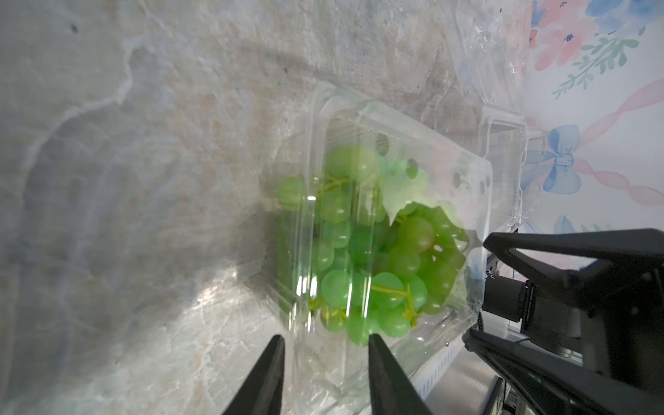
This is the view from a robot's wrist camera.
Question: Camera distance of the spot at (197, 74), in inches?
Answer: 4.3 inches, roughly.

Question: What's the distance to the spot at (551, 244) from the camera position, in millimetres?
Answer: That's 126 millimetres.

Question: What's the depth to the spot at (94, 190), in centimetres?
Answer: 9.0 centimetres from the camera.

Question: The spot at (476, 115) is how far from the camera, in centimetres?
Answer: 33.8 centimetres, roughly.

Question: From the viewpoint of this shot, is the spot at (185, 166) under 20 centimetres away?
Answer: Yes.

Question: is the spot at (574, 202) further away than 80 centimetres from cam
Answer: No.

